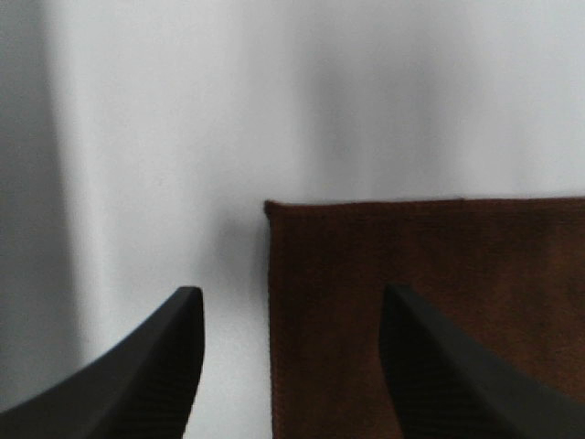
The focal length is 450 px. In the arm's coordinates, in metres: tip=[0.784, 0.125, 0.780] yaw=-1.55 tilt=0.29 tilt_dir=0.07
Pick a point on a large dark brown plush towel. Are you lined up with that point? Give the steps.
Large dark brown plush towel: at (498, 264)
Going straight down, the gripper lands at: (290, 272)
Offset right in the picture ≈ 0.078 m
Offset up in the picture ≈ 0.004 m
Picture right, in the arm's axes = (cos(yaw), sin(yaw)) = (cos(-1.55), sin(-1.55)) = (0.021, -1.000)
Picture up, in the arm's axes = (-sin(yaw), cos(yaw)) = (1.000, 0.021)
Move = offset right × picture right + offset up × picture up = 0.078 × (0.021, -1.000) + 0.004 × (1.000, 0.021) = (0.006, -0.078) m
New position = tip + move = (0.784, 0.125) + (0.006, -0.078) = (0.790, 0.047) m
Length of the move = √(0.006² + (-0.078)²) = 0.078 m
Lined up (within 0.02 m)? 0.078 ≥ 0.02, so no
